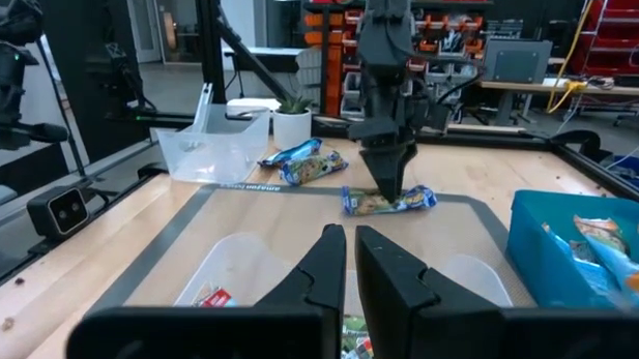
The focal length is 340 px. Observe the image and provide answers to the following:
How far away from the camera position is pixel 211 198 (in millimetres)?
488

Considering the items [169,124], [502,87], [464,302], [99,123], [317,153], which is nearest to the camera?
[464,302]

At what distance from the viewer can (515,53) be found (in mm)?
2054

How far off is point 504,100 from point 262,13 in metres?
3.319

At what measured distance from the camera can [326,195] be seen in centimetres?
51.0

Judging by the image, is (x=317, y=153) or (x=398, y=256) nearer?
(x=398, y=256)

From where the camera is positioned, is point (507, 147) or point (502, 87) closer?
point (507, 147)

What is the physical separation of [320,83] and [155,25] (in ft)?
8.975

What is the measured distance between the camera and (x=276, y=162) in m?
0.583

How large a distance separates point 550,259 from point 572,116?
4150 mm

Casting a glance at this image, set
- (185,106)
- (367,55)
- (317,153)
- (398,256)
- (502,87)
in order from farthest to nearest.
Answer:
(185,106)
(502,87)
(317,153)
(367,55)
(398,256)

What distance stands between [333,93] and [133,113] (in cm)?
209.5

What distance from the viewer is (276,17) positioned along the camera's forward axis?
4.448 meters

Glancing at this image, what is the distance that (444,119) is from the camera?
0.443 meters

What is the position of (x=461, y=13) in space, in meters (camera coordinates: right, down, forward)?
(0.875, -1.024, 2.057)

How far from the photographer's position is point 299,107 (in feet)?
2.213

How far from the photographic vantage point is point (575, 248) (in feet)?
1.145

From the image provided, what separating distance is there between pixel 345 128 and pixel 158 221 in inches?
17.92

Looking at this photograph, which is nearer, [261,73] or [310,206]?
[310,206]

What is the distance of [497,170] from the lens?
0.621 m

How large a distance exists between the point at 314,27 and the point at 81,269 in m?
2.708

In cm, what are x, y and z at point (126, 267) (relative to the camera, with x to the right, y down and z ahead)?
(-20.4, 9.3, 35.1)

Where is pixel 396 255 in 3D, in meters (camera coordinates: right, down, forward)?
(0.018, 0.018, 0.080)
